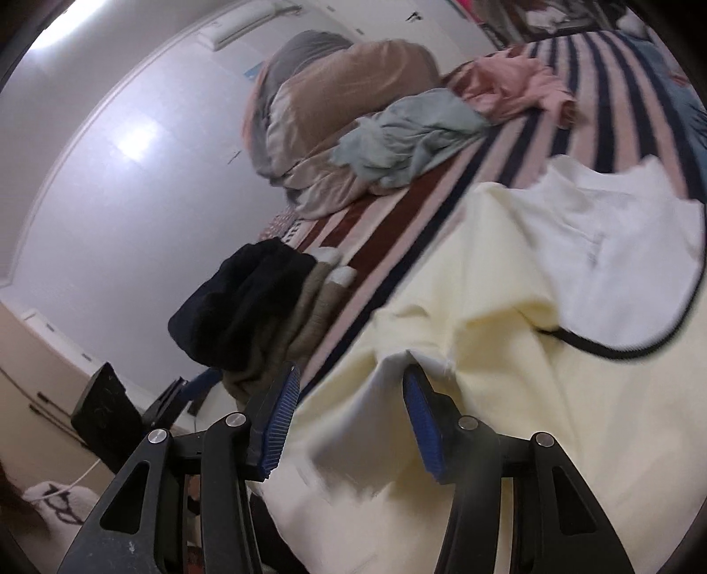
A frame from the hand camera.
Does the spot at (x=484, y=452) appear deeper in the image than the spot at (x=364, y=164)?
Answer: Nope.
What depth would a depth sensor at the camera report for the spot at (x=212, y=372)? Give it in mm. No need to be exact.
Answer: 256
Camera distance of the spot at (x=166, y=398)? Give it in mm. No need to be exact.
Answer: 245
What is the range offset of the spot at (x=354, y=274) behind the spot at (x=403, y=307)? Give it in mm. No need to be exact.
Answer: 161
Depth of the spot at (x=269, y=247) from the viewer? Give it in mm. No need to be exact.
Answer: 456
